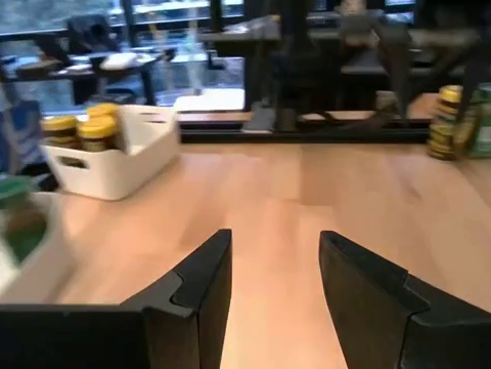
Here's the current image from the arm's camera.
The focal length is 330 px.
For a two-finger grasp, how wide is the yellow-lidded jar at x=98, y=131?
5.0 cm.
How far does the green-lidded jar at x=19, y=214 lie from the point of view of this shot?
29.7 cm.
distance camera the yellow-lidded jar at x=98, y=131
43.9 cm.
